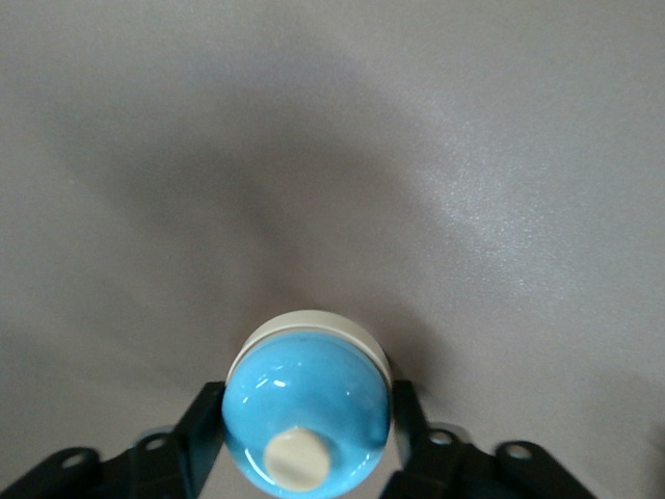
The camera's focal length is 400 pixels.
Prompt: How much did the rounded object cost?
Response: Can't tell from the photo

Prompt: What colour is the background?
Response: Grey

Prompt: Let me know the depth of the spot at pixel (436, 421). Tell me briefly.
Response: Somewhere near 15.3 cm.

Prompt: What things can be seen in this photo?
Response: A blue dome with a cream knob and rim, two black gripper fingers, a plain surface

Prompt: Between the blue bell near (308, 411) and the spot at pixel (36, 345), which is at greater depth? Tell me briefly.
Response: I think the spot at pixel (36, 345).

